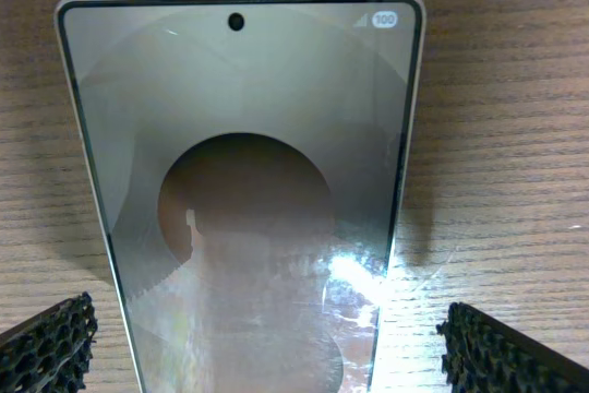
You point straight at the phone at (241, 197) after moving 0.008 meters to the left and 0.031 meters up.
Ignoring sideways offset, the phone at (241, 197) is ahead of the fingertips along the tool axis by 0.012 meters.
